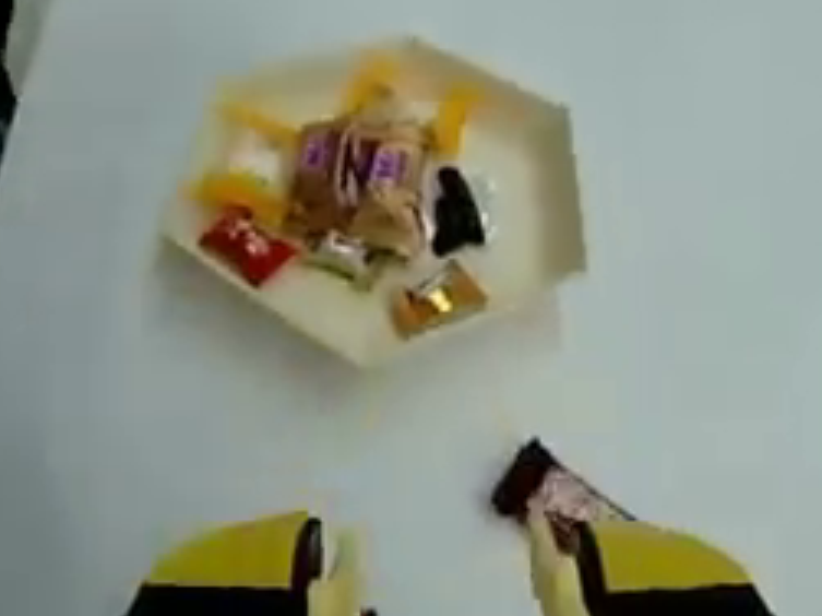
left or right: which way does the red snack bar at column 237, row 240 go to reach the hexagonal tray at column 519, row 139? Right.
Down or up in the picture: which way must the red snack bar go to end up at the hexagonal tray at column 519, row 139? Up.
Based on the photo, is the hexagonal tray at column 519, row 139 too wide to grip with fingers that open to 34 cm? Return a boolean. False
